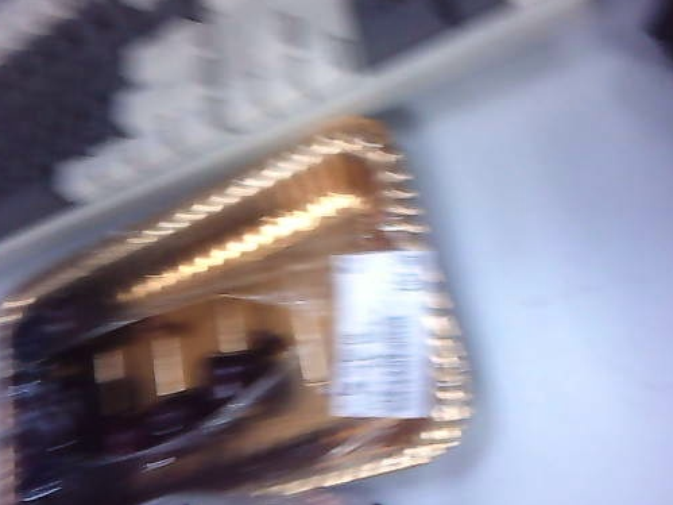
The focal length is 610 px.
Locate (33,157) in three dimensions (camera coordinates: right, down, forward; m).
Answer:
(-0.159, -0.050, 0.325)

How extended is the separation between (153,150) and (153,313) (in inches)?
2.98

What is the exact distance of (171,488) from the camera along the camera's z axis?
247 mm

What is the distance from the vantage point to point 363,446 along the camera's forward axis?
0.687 ft

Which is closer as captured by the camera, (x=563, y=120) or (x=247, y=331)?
(x=563, y=120)

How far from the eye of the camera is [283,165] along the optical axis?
0.862 feet

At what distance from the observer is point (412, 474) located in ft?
0.73

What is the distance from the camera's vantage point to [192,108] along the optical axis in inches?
10.93

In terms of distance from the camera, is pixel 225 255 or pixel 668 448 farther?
pixel 225 255

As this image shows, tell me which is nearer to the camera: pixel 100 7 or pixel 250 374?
pixel 250 374

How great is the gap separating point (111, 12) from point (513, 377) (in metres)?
0.26

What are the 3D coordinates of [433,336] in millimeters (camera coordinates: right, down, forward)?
(33, 29, 206)

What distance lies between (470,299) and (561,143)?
6.7cm

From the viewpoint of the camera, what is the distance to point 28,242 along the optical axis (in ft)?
1.09

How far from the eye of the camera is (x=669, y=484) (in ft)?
0.60

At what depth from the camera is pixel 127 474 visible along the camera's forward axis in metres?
0.26

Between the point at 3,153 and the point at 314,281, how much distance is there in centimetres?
20.4

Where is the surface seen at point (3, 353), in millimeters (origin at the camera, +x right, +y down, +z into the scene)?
(-172, 52, 318)

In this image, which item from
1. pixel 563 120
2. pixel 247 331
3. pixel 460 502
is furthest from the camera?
pixel 247 331

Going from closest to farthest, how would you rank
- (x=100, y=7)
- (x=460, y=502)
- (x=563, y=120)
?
(x=460, y=502)
(x=563, y=120)
(x=100, y=7)

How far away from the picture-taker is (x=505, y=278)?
22.5 cm

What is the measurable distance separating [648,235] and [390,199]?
8.9 cm

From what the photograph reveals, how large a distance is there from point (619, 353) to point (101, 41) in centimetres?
27.4
